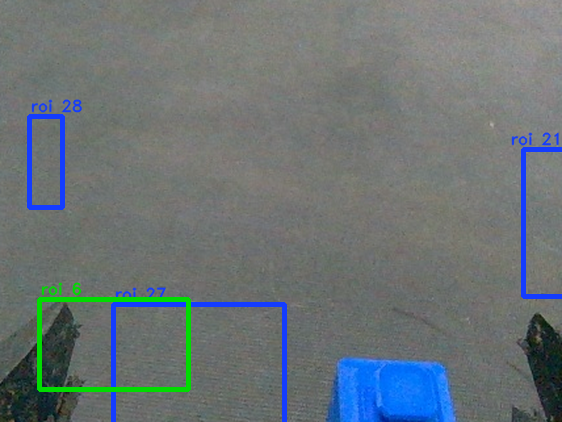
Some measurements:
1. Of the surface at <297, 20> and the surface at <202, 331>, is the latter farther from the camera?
No
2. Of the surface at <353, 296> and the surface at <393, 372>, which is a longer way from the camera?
The surface at <353, 296>
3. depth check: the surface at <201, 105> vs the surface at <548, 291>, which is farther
The surface at <201, 105>
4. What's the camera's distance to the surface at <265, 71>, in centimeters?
58 cm
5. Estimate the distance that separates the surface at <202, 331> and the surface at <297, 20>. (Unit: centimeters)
48 cm
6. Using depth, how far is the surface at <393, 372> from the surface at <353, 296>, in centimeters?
14 cm
